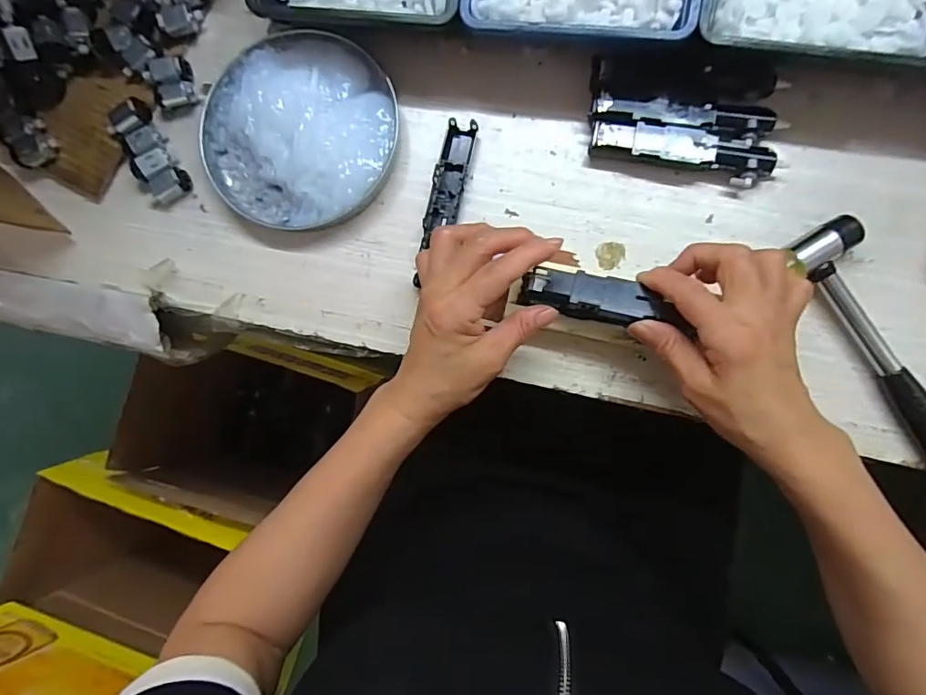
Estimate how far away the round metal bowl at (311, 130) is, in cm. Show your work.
Edges: (298, 29), (298, 231)
Physical size ≈ 14.6 cm
Size in the image = 231 - 29 = 202 px
Focal length ≈ 510 px
Depth = focal length · physical size / size in the image = 510 · 14.6 / 202 = 36.9 cm
